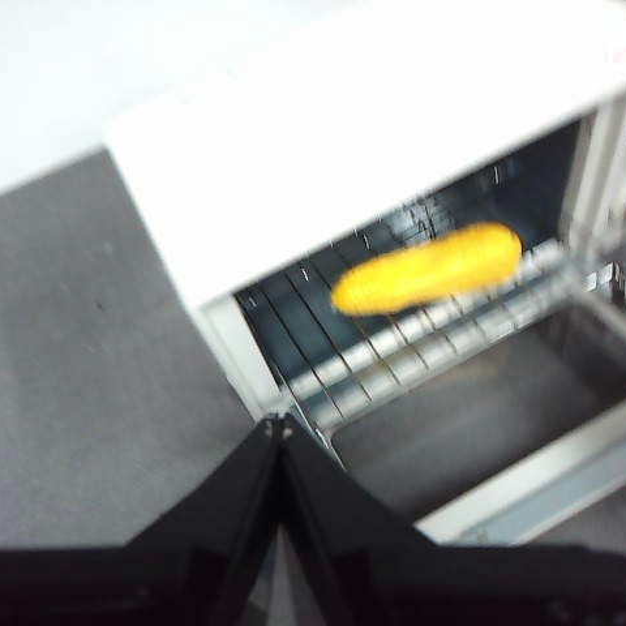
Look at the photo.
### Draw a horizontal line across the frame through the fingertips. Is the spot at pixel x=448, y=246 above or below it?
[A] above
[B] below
A

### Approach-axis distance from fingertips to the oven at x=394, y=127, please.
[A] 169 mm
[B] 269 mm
B

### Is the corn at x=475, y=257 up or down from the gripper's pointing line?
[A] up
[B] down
B

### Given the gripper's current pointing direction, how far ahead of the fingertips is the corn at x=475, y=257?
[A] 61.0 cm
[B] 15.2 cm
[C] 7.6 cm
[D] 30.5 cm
D

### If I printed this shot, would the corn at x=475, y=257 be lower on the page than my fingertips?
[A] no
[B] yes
A

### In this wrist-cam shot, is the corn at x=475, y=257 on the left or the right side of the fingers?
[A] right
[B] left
A

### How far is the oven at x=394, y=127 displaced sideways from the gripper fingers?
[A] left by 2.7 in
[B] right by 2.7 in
B

